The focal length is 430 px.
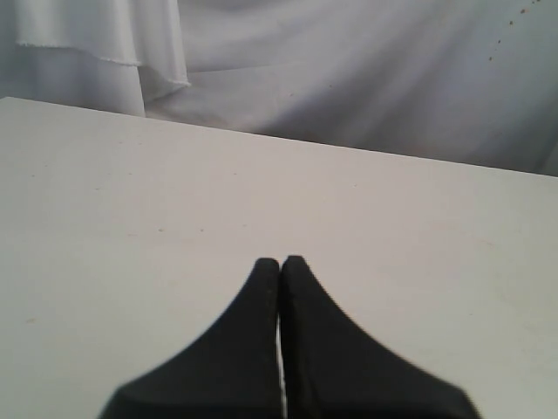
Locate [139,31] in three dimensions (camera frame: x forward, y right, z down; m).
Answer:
(0.784, -0.249, -0.287)

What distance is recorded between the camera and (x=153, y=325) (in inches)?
13.60

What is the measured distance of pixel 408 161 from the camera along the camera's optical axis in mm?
669

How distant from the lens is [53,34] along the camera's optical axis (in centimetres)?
75.6

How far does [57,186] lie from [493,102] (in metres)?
0.756

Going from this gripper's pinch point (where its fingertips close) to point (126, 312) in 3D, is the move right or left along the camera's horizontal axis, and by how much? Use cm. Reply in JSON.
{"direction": "left", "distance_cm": 12.5}

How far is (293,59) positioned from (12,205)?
53.1 cm

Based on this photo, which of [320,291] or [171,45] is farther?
[171,45]

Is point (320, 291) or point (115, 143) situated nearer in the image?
point (320, 291)

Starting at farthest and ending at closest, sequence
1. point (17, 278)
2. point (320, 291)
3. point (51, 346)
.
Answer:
point (17, 278)
point (51, 346)
point (320, 291)

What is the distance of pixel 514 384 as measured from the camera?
0.331 m

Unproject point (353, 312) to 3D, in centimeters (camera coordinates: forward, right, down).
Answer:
(37.9, 6.7, 10.7)

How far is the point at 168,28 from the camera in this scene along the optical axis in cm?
77.7

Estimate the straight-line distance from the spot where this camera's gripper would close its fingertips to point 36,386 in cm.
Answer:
25.8

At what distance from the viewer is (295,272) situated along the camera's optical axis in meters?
0.106

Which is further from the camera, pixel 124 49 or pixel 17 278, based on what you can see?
pixel 124 49

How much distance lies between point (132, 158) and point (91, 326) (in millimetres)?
295

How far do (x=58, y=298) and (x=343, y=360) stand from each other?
355 mm

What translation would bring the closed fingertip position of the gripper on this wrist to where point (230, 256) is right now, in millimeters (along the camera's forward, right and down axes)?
(309, -48, 34)

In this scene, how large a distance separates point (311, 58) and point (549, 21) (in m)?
0.413

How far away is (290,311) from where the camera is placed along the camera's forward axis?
0.305 feet

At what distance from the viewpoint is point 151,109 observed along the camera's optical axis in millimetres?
891

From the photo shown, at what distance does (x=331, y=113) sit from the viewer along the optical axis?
0.840m

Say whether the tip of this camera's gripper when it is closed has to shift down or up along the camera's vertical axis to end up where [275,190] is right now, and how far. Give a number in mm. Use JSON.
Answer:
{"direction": "up", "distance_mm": 31}

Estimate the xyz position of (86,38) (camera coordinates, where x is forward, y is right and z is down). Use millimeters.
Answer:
(755, -332, -263)

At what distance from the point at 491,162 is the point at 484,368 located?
638 millimetres

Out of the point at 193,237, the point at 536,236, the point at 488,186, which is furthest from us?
the point at 488,186
